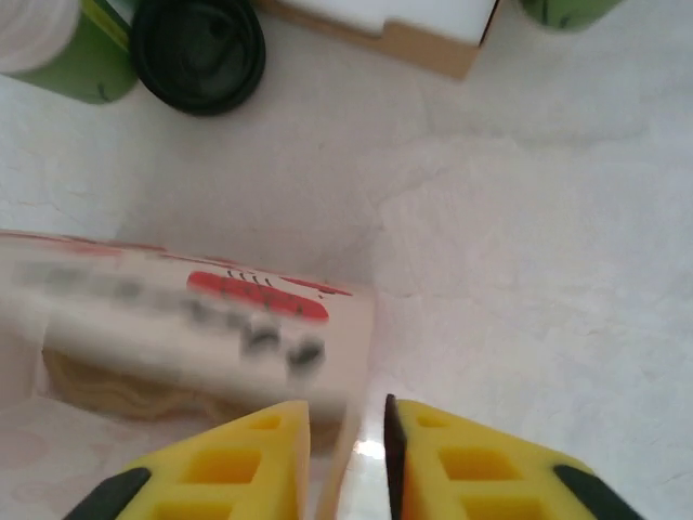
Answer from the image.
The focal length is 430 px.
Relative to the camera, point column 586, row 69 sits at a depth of 30 centimeters.
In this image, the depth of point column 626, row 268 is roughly 31 centimeters.
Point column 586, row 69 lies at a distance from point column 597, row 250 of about 13 centimeters.
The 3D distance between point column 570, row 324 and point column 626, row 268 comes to 6 centimeters.
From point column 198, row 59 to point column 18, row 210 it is 19 centimeters.
